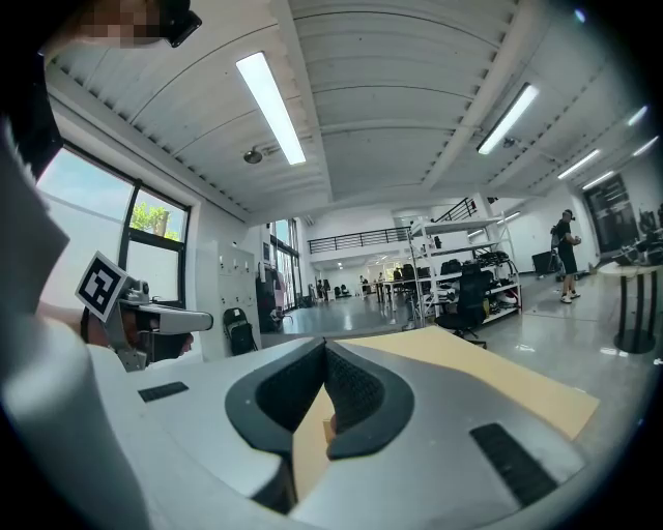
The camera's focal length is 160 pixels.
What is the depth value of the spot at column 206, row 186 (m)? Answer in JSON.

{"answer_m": 1.82}

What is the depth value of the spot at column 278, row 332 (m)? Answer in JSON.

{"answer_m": 2.71}

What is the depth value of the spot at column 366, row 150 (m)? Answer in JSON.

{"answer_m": 1.78}

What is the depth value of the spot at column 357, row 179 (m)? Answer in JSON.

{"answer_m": 2.40}

